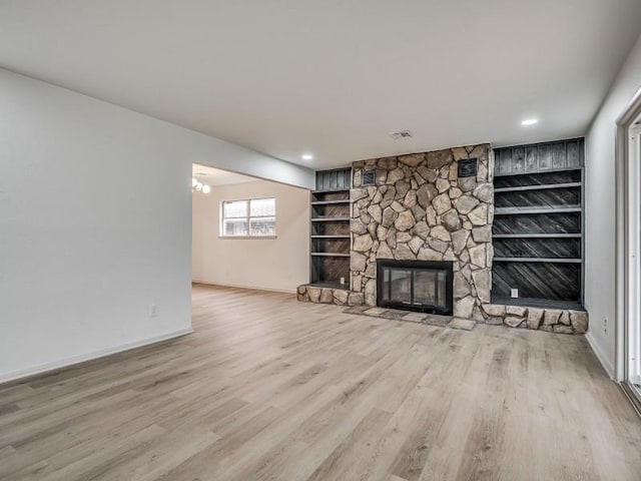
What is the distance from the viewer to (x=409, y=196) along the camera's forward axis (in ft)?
18.5

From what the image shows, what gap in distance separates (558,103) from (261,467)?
162 inches

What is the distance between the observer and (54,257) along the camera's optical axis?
3098mm

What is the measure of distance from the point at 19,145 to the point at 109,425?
246cm

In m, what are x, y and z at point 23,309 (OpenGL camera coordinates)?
(-2.55, -0.59, -2.90)

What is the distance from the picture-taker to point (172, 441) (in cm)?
199

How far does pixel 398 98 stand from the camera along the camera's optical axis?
335 centimetres

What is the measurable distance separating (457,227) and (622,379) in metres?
2.82

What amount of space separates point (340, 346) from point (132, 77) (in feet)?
10.9

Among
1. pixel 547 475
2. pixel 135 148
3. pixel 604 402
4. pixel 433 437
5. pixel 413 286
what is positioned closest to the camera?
pixel 547 475

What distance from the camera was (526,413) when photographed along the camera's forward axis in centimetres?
232

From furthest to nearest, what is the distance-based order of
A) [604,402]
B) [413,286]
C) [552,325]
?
[413,286] → [552,325] → [604,402]

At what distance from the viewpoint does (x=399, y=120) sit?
3973 millimetres

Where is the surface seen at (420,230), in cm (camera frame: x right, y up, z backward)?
(164, 16, -554)

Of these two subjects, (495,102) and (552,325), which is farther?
(552,325)

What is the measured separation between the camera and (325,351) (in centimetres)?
365

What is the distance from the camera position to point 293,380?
2873mm

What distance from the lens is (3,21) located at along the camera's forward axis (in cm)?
217

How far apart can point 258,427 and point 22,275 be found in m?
2.47

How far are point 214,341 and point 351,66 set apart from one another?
10.6ft

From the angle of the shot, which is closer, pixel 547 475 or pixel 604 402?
pixel 547 475

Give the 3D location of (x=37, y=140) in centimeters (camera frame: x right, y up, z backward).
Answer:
(-252, 89, -300)
